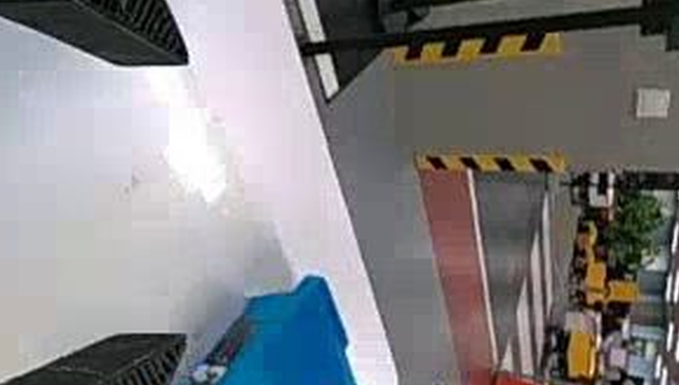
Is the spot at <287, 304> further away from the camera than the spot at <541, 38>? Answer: no
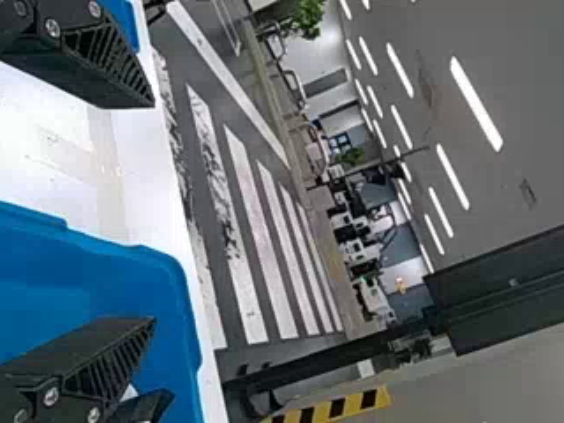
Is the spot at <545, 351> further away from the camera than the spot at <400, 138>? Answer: no
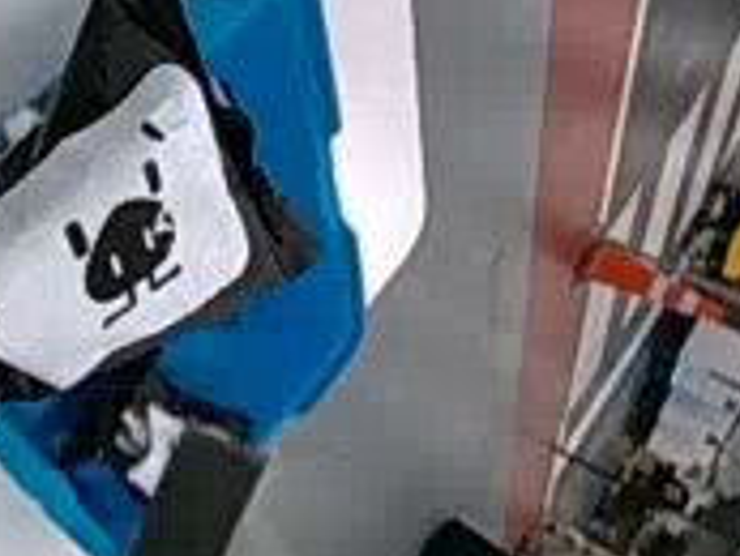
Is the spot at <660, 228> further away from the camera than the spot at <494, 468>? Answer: yes
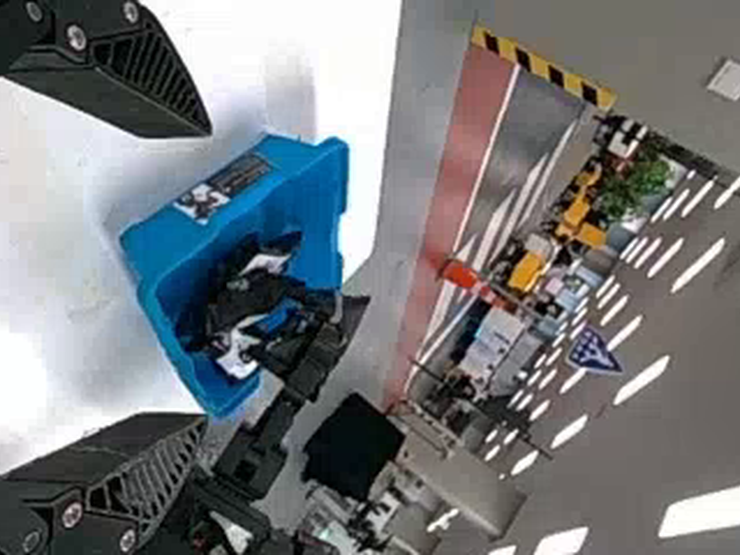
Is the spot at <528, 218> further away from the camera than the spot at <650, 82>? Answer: yes
